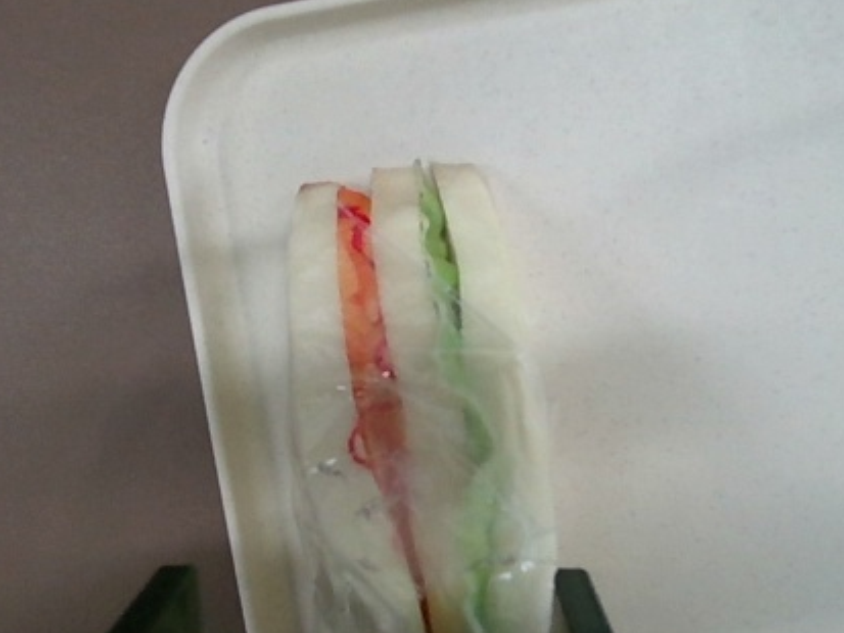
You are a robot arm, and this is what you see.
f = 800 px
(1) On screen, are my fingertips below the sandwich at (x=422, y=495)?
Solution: yes
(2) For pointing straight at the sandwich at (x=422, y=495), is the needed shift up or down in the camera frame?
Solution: up
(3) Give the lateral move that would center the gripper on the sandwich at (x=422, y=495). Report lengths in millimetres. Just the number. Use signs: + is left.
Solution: -9
